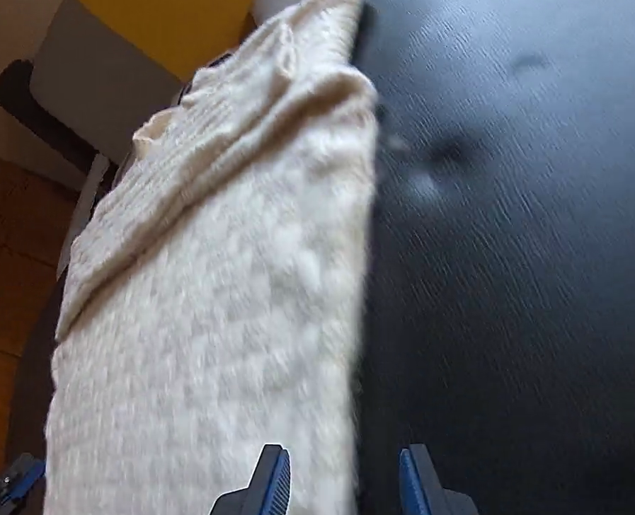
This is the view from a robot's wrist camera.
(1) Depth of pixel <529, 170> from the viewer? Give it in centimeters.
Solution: 14.9 cm from the camera.
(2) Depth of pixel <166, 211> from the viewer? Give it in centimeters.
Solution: 33.0 cm from the camera.
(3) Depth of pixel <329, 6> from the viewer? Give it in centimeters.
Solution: 29.0 cm from the camera.
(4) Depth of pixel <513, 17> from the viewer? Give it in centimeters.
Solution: 19.4 cm from the camera.
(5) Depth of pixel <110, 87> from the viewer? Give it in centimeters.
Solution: 104.2 cm from the camera.
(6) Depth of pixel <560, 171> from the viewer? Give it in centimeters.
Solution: 13.9 cm from the camera.
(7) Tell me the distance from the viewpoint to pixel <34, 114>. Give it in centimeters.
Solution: Estimated at 116.4 cm.
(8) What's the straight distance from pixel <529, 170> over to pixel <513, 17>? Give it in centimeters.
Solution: About 11.2 cm, straight-line.
